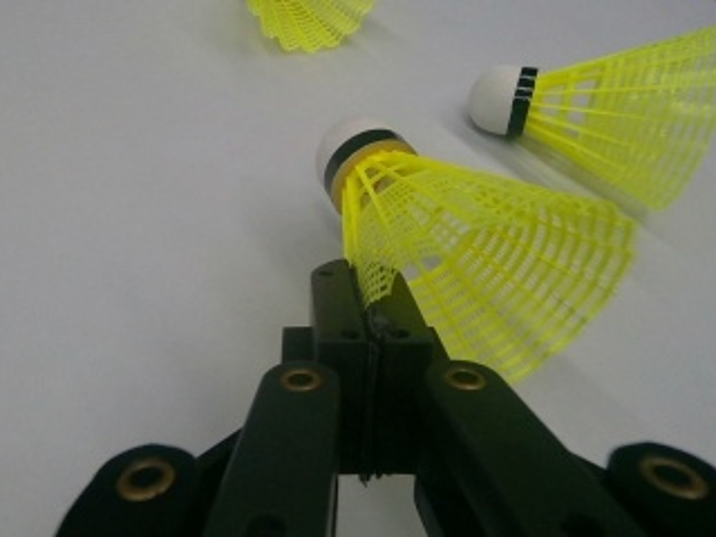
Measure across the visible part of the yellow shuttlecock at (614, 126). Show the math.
Real size ~ 5.2 cm
Endpoints: (601, 58), (628, 196)
Size in pixels = sqrt((628 - 601)**2 + (196 - 58)**2) = 141 px
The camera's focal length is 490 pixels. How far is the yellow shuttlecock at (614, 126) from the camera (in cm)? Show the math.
Depth = focal length * real size / size in pixels = 490 * 5.2 / 141 = 18.1 cm
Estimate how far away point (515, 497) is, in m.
0.049
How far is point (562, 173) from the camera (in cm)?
19.9
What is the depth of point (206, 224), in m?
0.160
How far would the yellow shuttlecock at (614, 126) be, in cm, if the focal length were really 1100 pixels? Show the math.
Depth = focal length * real size / size in pixels = 1100 * 5.2 / 141 = 40.6 cm
